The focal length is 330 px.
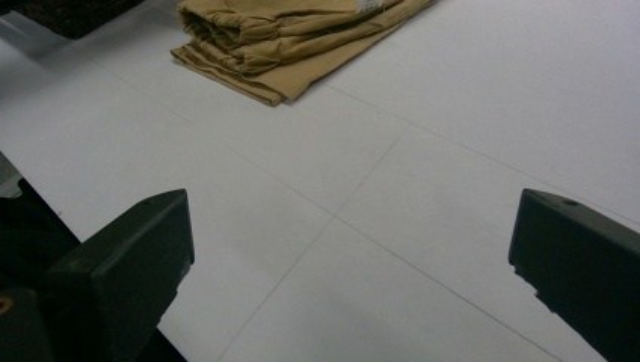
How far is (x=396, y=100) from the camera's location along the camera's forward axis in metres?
0.255

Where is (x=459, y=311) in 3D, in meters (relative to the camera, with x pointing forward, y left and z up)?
(0.166, -0.071, -0.067)

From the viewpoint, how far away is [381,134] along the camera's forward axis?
23.7 cm

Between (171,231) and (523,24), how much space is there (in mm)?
343

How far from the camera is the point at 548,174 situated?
0.681 feet

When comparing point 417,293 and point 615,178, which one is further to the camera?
point 615,178

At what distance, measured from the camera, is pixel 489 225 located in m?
0.191

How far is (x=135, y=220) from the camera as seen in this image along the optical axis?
7.2 centimetres

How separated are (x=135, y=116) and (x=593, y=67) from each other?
1.216 ft

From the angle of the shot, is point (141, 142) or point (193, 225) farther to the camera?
point (141, 142)

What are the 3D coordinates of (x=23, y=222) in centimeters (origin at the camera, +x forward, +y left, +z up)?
(24.0, 21.9, -3.1)

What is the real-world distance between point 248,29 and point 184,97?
79 millimetres

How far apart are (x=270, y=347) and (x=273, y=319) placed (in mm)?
14

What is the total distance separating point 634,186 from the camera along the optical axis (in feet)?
0.649

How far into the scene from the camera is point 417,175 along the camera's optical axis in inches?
8.46

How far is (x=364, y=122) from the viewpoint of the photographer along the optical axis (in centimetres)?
24.5

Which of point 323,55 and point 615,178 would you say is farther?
point 323,55
